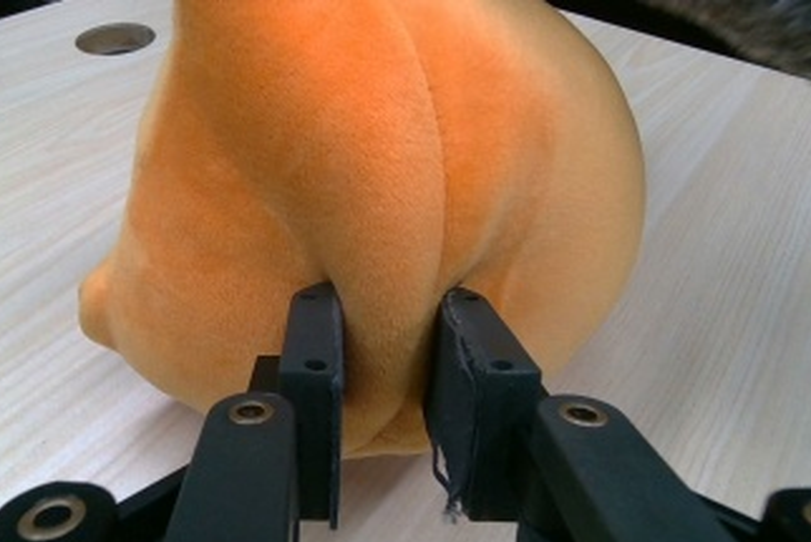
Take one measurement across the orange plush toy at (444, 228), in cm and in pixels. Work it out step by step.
Actual size ≈ 11.0 cm
Edge pixels: (140, 134), (623, 284)
Size in the image = √((623 − 140)² + (284 − 134)²) = 506 px
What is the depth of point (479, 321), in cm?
8.9
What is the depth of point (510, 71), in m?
0.108
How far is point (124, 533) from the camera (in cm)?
6.3
